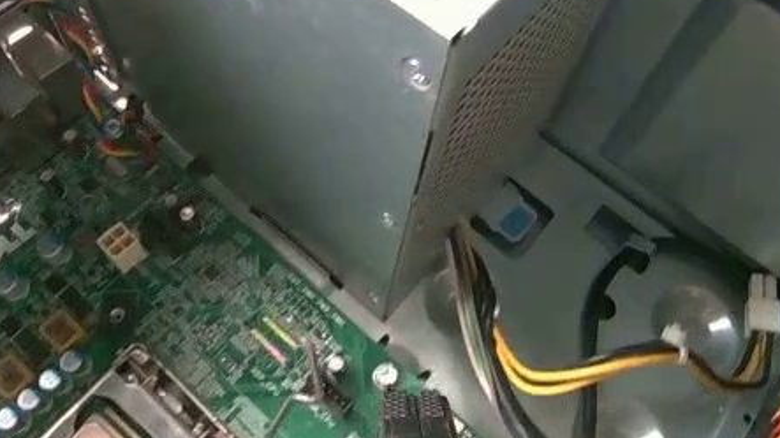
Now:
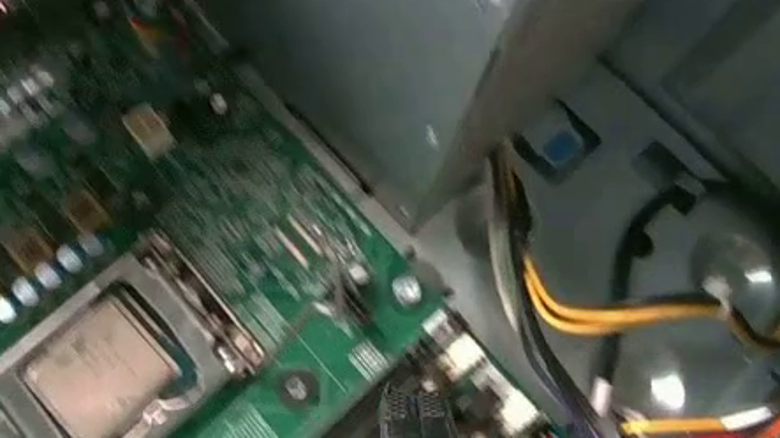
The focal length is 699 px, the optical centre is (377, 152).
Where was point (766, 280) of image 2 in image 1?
[726, 327]
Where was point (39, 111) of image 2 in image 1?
[14, 239]
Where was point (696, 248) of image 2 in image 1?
[657, 305]
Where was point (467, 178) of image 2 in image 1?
[431, 261]
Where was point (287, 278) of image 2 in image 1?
[266, 376]
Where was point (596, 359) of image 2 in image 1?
[575, 425]
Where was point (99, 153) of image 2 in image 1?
[74, 274]
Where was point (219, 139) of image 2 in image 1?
[189, 248]
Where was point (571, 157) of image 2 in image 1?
[527, 230]
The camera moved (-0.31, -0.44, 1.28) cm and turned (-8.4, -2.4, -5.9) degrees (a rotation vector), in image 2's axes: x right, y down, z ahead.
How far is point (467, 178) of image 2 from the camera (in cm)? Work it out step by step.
In image 1: (431, 261)
Lens distortion: small
With the camera's turn undone = (431, 261) rotated by (8.4, 2.4, 5.9) degrees = (454, 164)
Shift in y = 164 - 178 = -14 px
Pixels from centre = 164 - 152 = 12 px
Depth = (focal length * move down - pixels from centre * move ahead) / shift = (699 * (-0.44) - 12 * 1.28) / (-14) = (-307.56 - 15.36) / (-14) = -322.92 / (-14) = 23.1 cm
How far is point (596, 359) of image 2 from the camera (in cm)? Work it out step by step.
In image 1: (575, 425)
Lens distortion: small
With the camera's turn undone = (575, 425) rotated by (8.4, 2.4, 5.9) degrees = (574, 334)
Shift in y = 334 - 359 = -25 px
Pixels from centre = 334 - 152 = 182 px
Depth = (focal length * move down - pixels from centre * move ahead) / shift = (699 * (-0.44) - 182 * 1.28) / (-25) = (-307.56 - 232.96) / (-25) = -540.52 / (-25) = 21.6 cm
